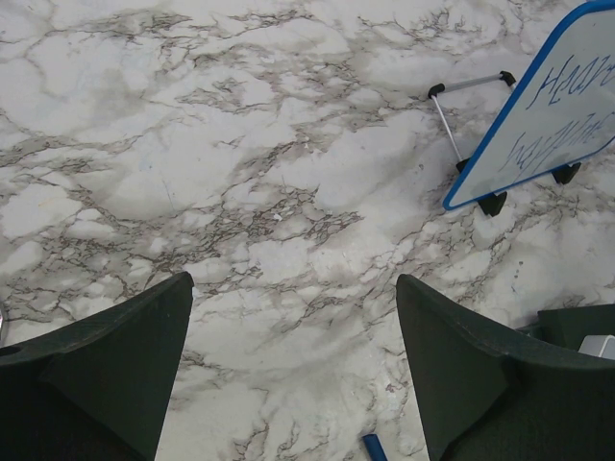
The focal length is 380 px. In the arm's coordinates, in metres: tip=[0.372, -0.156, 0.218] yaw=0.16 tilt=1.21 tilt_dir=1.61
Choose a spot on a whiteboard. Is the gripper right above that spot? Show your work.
Whiteboard: pixel (555, 120)
Where the gripper would land: (234, 324)
Error right in the image ~ 0.279 m
Error up in the image ~ 0.188 m
Image right, in the arm's axes = (cos(yaw), sin(yaw)) = (cos(0.16), sin(0.16)) = (0.987, 0.159)
Image up, in the arm's axes = (-sin(yaw), cos(yaw)) = (-0.159, 0.987)
Move = error right * image right + error up * image up = 0.279 * (0.987, 0.159) + 0.188 * (-0.159, 0.987) = (0.245, 0.230) m
Goal = tip + move = (0.372, -0.156) + (0.245, 0.230) = (0.617, 0.074) m
Distance to move = sqrt(0.245**2 + 0.230**2) = 0.336 m
Lined up (within 0.02 m)? 0.336 >= 0.02, so no
